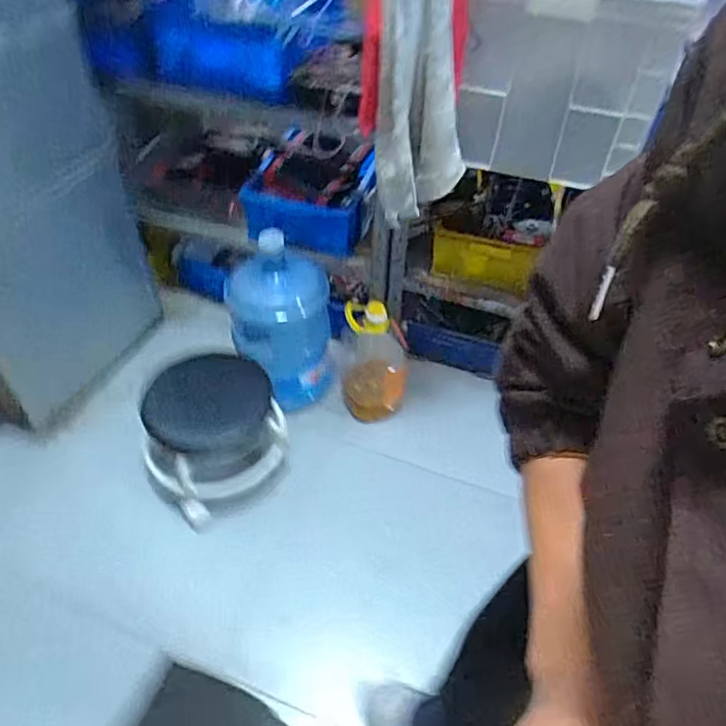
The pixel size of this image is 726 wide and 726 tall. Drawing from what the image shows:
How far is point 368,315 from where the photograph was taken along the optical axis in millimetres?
1347

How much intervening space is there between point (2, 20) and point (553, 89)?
1028mm

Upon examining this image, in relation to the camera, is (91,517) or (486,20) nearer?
(486,20)

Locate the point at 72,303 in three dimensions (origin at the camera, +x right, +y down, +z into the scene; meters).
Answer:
(-0.776, -0.158, 1.600)

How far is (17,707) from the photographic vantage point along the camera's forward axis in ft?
3.467

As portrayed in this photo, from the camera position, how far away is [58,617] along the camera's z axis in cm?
117.2

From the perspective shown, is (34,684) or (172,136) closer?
(34,684)

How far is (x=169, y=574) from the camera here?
1262 mm

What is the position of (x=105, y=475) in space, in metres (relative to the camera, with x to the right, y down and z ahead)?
(-0.605, 0.263, 1.412)

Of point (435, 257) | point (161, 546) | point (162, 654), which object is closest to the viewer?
point (162, 654)

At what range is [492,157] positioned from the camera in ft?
3.710

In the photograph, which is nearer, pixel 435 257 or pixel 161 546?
pixel 161 546

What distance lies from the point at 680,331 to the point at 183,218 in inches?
63.10

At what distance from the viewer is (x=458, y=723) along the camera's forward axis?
3.491ft

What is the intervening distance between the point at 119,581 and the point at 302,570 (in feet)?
1.228

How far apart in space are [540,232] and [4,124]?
122.8cm

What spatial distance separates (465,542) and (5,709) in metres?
0.917

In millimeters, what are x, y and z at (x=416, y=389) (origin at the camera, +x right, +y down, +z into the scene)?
(141, 70, 1575)

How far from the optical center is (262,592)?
1.259 metres

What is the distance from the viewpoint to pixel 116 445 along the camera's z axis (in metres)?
1.501

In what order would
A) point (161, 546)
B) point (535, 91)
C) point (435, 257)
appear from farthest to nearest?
point (435, 257) > point (161, 546) > point (535, 91)

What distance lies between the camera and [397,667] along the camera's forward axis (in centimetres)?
114.2

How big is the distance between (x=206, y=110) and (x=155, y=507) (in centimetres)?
93.4
